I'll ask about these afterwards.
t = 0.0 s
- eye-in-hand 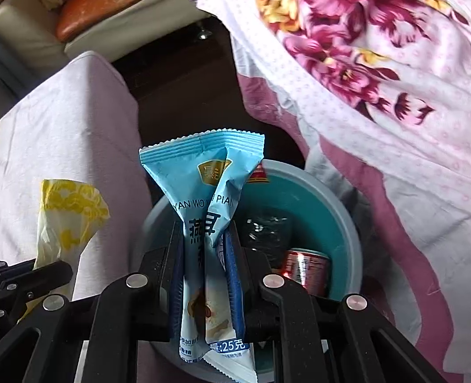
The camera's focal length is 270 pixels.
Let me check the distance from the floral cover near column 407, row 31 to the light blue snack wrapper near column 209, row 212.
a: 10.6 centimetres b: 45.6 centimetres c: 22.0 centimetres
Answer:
c
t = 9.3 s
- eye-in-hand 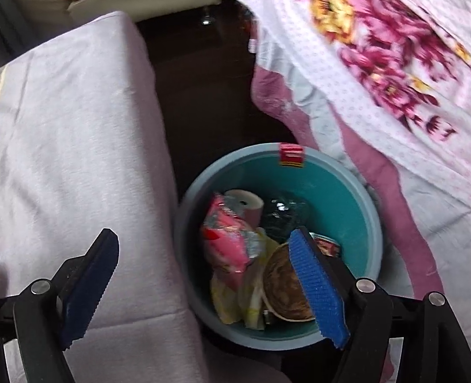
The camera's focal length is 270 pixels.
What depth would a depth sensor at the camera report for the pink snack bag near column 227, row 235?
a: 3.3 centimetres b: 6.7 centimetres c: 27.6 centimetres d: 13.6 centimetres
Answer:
c
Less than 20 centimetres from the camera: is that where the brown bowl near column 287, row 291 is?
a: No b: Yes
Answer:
a
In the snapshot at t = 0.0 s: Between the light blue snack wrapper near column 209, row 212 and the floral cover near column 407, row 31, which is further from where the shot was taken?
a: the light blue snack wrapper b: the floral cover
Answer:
b
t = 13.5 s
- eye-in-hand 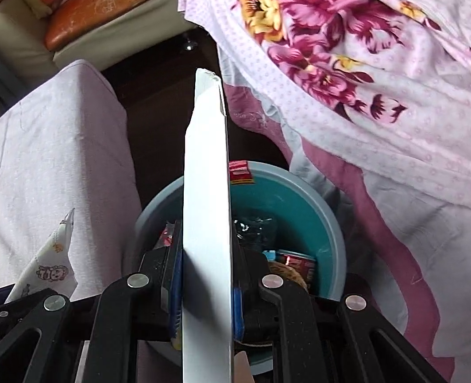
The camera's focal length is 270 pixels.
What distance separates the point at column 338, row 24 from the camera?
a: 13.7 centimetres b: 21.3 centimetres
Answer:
b
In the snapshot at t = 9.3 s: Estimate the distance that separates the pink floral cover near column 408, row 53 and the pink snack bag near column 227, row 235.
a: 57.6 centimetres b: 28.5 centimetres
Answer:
b
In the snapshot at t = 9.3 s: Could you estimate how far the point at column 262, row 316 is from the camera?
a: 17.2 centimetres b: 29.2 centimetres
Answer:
b
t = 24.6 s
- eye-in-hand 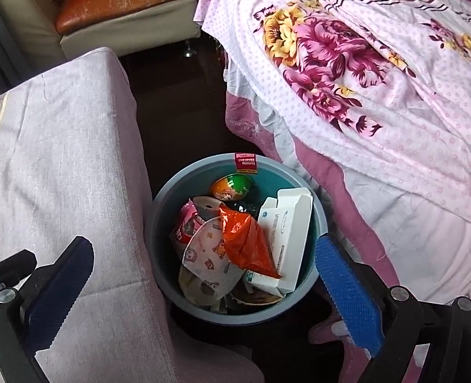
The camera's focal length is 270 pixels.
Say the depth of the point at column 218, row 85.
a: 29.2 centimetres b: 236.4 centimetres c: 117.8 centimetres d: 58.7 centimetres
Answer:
c
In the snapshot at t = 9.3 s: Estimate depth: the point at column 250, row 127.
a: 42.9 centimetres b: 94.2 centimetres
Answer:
b
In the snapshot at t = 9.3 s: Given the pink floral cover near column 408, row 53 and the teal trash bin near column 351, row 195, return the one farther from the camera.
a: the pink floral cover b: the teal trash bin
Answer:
b
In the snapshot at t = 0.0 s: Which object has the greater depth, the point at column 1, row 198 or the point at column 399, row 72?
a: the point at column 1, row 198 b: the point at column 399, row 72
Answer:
a
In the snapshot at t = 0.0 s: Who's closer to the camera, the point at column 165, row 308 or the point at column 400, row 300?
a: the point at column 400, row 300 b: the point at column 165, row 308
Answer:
b
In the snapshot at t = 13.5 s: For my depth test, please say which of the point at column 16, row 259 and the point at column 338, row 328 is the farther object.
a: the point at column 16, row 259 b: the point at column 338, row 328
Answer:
a
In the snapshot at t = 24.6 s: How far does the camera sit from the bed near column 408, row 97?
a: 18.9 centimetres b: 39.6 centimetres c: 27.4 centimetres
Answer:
c
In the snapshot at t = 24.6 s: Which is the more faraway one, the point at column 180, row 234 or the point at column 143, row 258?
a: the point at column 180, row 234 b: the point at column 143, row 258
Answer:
a
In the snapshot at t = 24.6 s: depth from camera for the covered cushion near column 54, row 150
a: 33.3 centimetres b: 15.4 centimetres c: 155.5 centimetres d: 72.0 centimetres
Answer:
a
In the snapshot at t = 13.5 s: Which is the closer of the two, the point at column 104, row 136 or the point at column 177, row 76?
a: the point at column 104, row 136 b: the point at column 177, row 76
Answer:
a
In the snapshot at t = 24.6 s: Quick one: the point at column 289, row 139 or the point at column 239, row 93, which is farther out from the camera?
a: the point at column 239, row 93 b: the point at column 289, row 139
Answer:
a
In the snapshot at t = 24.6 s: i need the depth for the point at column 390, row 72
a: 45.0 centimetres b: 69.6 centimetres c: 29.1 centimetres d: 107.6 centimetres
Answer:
c
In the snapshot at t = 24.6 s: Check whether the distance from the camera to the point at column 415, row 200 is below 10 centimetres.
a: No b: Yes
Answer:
a
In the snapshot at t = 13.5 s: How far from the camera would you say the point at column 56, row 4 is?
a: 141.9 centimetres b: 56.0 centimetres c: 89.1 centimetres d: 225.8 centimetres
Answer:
c
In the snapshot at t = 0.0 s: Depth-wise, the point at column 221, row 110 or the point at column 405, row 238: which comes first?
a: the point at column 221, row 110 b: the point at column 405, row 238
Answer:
b
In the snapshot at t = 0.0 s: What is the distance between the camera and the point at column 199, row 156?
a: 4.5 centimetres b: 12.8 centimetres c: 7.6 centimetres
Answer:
b
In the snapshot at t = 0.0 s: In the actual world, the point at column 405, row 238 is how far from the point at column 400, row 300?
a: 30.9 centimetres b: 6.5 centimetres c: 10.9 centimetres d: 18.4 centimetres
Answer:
c
